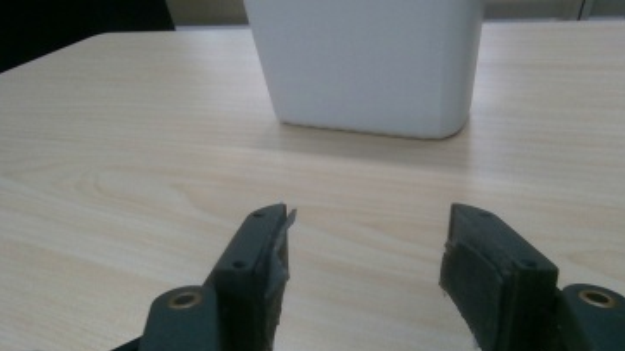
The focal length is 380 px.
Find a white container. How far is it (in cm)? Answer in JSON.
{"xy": [368, 61], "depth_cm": 22.1}
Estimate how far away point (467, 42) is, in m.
0.206
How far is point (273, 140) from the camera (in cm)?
27.8
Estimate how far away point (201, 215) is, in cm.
22.3
